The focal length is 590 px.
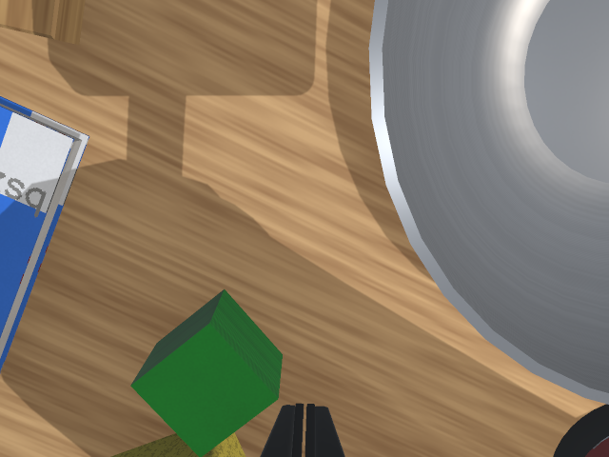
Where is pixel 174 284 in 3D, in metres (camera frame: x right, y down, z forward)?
(-0.045, 0.019, 0.204)

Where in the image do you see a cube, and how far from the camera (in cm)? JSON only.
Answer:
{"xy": [211, 374], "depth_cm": 17.7}

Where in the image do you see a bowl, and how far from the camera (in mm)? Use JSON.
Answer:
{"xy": [563, 183], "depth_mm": 190}

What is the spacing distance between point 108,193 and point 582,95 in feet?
0.515

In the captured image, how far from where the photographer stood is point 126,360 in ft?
0.689

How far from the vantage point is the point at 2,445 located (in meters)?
0.218

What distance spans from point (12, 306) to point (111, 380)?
4.3cm

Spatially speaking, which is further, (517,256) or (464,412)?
(464,412)

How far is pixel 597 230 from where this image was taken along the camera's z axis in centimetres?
19.1

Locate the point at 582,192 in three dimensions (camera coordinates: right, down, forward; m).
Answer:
(0.091, -0.012, 0.191)

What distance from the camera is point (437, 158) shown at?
0.171 metres

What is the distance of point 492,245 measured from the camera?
0.177 metres

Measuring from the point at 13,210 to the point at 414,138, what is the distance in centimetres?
12.4

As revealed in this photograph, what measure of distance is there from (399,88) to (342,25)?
0.044 metres

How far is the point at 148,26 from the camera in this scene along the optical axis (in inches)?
7.30

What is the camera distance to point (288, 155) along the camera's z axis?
0.194 m

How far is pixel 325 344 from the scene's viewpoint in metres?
0.208
